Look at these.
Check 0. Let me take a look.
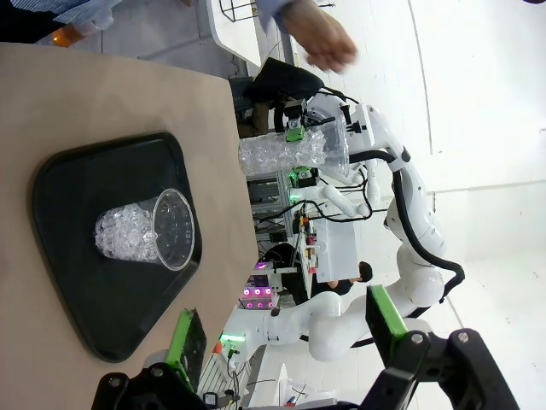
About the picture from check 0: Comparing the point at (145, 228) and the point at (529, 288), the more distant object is the point at (529, 288).
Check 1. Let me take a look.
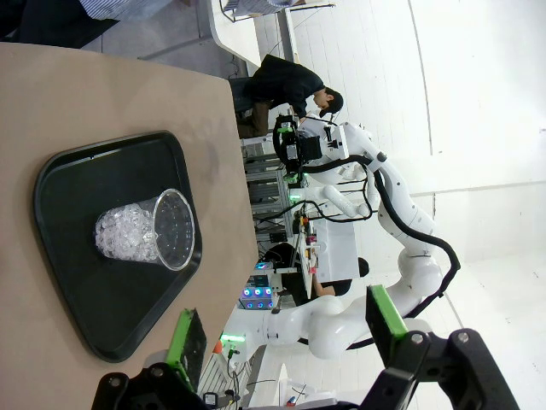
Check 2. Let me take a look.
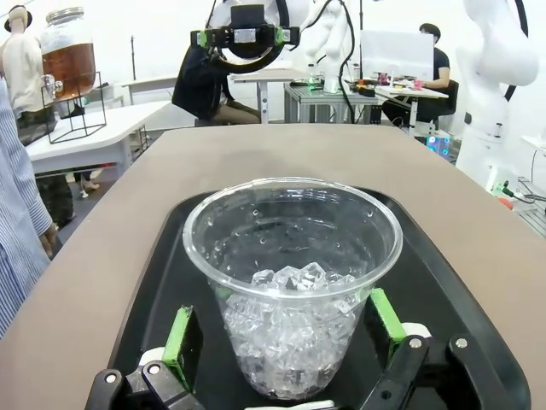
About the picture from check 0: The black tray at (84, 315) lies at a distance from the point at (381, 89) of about 4.16 m.
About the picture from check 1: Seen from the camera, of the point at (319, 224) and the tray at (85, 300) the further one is the point at (319, 224).
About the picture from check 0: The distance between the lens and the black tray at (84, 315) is 0.30 m.
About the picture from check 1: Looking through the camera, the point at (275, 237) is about 2.69 m away.
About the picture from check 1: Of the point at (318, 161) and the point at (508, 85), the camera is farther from the point at (508, 85).
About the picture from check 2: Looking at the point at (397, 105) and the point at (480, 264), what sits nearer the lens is the point at (480, 264).
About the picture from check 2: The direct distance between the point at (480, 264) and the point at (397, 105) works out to 2.60 m.
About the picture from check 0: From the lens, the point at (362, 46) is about 3.52 m away.
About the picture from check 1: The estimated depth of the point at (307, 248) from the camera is 2.86 m.
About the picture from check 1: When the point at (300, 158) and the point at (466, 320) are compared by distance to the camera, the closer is the point at (300, 158).
